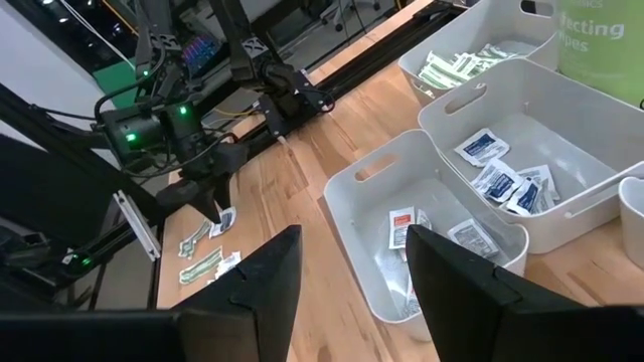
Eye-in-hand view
forward reach from the fingertips to the small white packet near [484, 147] = 30 centimetres
the small white packet near [484, 147] left or right of hand = Right
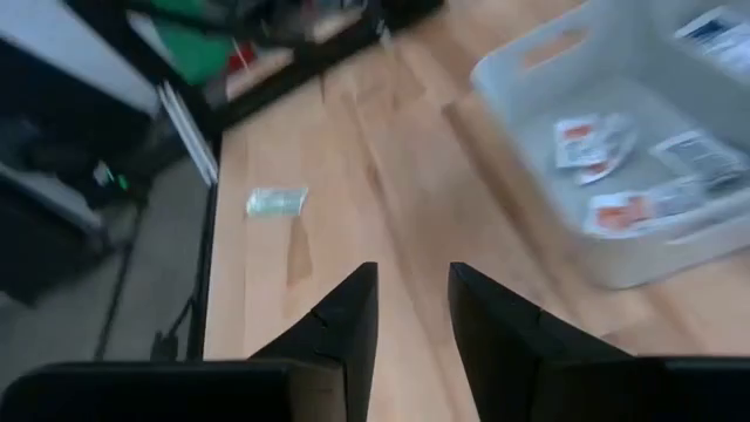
forward reach from the fingertips to the small white packet near [581, 150] = 21 centimetres
the small white packet near [581, 150] left or right of hand = Right
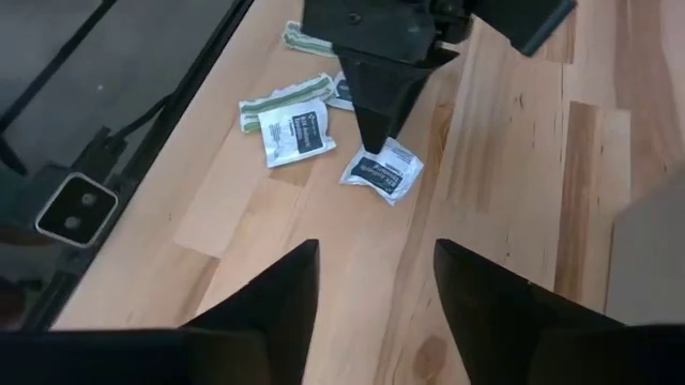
forward reach from the fingertips to the narrow green-and-white strip packet near [315, 89] = 22 centimetres
the narrow green-and-white strip packet near [315, 89] left or right of hand = Left
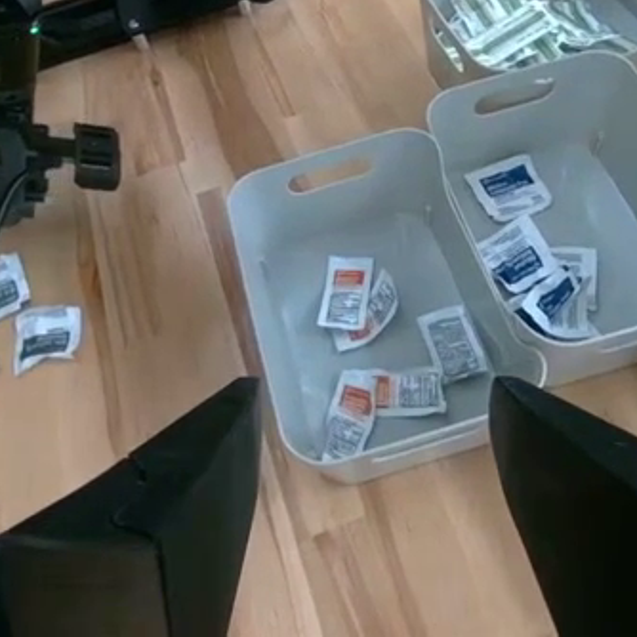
forward reach from the fingertips to the small white packet near [349, 271] = 32 centimetres
